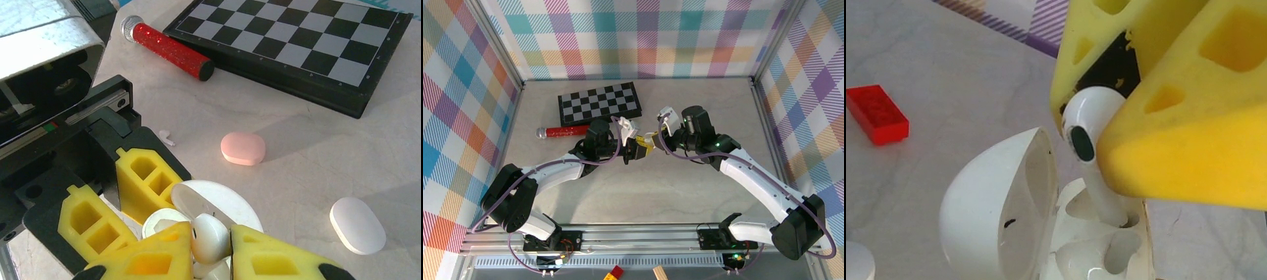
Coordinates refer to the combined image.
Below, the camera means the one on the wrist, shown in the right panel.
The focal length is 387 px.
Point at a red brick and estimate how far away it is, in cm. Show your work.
Position in the image: (877, 114)
Opposite edges: (860, 125), (893, 100)
Apparent size = √((893 - 860)² + (125 - 100)²) = 41 px
Physical size ≈ 3.7 cm
Distance from the camera = focal length × physical size / apparent size = 387 × 3.7 / 41 = 34.9 cm
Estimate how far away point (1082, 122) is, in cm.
6.4
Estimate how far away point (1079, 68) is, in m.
0.072
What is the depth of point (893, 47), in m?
0.477
